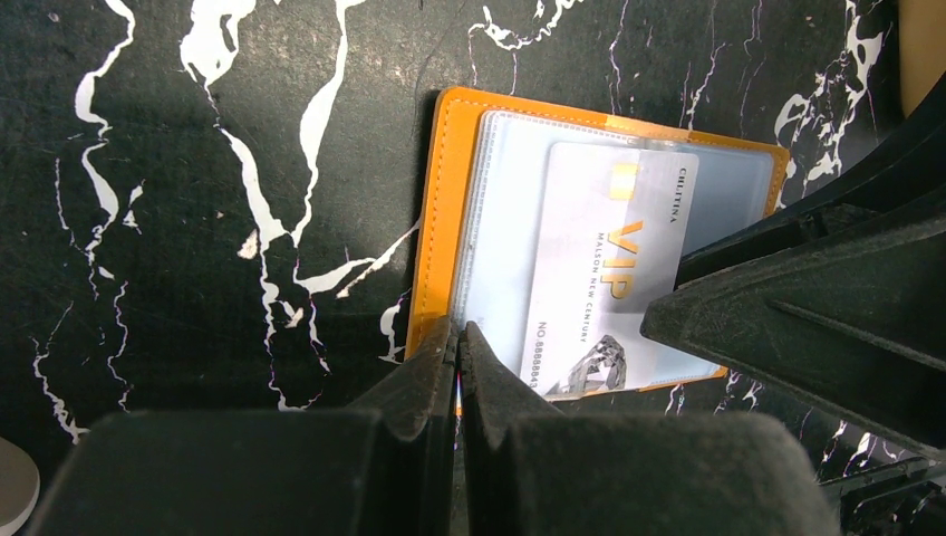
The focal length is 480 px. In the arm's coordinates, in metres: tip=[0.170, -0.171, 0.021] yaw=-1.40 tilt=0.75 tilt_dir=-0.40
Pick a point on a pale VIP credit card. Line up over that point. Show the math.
Pale VIP credit card: at (608, 269)
Where the gripper would land: (446, 322)
Offset right in the image ≈ 0.053 m
Offset up in the image ≈ 0.014 m
Image right, in the arm's axes = (cos(yaw), sin(yaw)) = (cos(-1.40), sin(-1.40)) = (0.170, -0.985)
Image up, in the arm's axes = (-sin(yaw), cos(yaw)) = (0.985, 0.170)
Move = offset right * image right + offset up * image up = 0.053 * (0.170, -0.985) + 0.014 * (0.985, 0.170) = (0.023, -0.050) m
Target = tip + move = (0.170, -0.171) + (0.023, -0.050) = (0.193, -0.221) m
Length of the move = sqrt(0.023^2 + (-0.050)^2) = 0.055 m
Already lined up (within 0.02 m)? 0.055 >= 0.02, so no
